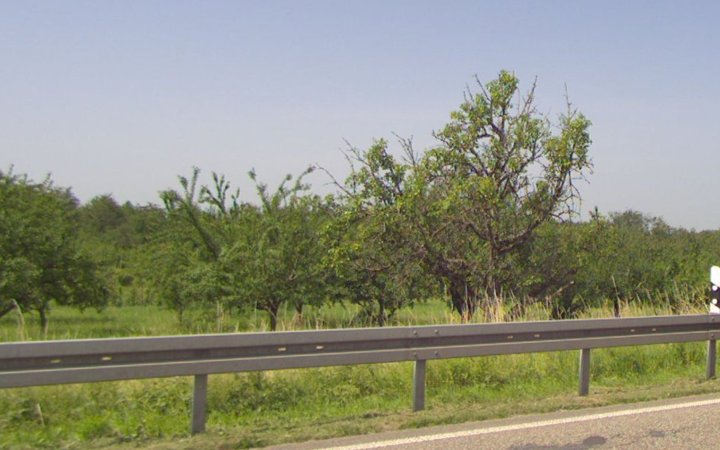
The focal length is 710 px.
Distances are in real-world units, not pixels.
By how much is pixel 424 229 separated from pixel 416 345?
20.7 ft

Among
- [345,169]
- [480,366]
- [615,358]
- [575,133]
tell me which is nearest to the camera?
[480,366]

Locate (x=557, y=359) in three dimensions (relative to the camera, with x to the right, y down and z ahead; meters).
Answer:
(2.71, 1.77, 9.48)

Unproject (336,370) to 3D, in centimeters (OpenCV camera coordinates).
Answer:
(-25, 163, 837)

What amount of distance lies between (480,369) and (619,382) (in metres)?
1.69

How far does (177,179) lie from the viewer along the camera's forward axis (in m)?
23.8

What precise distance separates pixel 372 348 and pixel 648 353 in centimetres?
546

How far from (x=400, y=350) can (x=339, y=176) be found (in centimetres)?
686

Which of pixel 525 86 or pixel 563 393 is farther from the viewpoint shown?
pixel 525 86

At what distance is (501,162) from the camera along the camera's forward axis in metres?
12.5

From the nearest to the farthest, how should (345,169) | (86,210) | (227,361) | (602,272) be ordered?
(227,361), (345,169), (86,210), (602,272)

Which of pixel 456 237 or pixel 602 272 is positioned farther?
pixel 602 272

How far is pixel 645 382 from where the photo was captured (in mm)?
7634

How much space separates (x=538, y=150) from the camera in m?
12.5

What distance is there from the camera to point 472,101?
506 inches

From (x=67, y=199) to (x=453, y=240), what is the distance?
42.5ft

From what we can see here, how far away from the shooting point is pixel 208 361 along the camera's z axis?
5.83 meters

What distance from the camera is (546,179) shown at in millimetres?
12244

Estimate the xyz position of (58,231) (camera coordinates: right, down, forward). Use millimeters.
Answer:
(-7882, 200, 20337)

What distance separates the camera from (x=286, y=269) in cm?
2470

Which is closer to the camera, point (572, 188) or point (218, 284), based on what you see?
point (572, 188)

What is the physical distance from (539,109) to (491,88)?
965 mm

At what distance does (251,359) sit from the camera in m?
6.01
